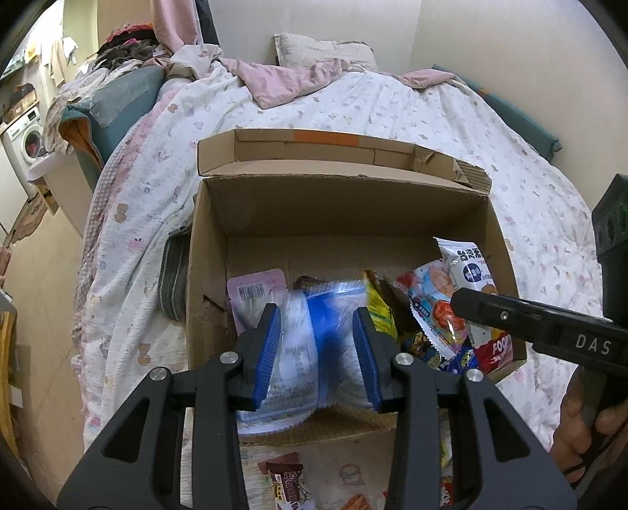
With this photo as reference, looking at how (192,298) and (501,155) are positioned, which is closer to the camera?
(192,298)

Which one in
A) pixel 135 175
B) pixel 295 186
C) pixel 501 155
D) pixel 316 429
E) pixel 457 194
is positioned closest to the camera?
pixel 316 429

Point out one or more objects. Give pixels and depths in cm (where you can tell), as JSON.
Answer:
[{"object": "open brown cardboard box", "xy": [345, 211], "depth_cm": 22.6}, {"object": "pink-and-white shrimp chip bag", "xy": [436, 302], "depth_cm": 20.3}, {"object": "cartoon child", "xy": [471, 267], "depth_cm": 13.8}, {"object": "white patterned bedspread", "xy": [393, 102], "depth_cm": 65.7}, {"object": "white-and-blue crinkly snack bag", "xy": [311, 346]}, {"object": "brown chocolate bar wrapper", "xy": [286, 482]}]

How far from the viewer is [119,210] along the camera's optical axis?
24.6cm

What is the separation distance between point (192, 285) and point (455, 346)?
0.685 feet

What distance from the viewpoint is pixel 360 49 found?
1.100 metres

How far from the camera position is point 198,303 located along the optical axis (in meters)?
0.142

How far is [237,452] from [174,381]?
0.035 meters

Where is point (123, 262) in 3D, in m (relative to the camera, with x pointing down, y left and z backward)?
(0.013, 0.245, -0.238)

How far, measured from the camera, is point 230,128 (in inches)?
17.38

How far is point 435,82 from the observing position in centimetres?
84.7

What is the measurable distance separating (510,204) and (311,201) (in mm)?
504

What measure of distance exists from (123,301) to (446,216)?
1.310 ft

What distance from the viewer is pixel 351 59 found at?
1.074m

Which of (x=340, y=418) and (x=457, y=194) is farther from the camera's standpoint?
(x=457, y=194)

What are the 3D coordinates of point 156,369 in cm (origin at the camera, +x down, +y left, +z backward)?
(4.1, 5.5, -6.3)

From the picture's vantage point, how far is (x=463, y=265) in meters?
0.138

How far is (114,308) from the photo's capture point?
213 millimetres
